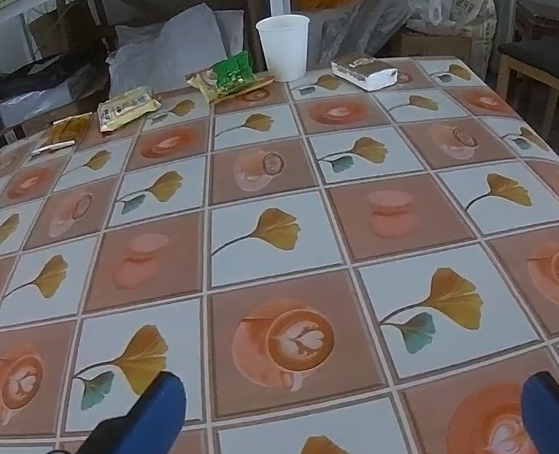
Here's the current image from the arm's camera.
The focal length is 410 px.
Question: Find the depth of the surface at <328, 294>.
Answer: about 10 inches

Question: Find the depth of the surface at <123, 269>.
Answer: about 12 inches

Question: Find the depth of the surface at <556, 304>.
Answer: about 9 inches

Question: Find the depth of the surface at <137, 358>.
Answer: about 10 inches

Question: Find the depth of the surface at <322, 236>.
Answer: about 12 inches

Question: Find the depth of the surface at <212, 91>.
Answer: about 21 inches

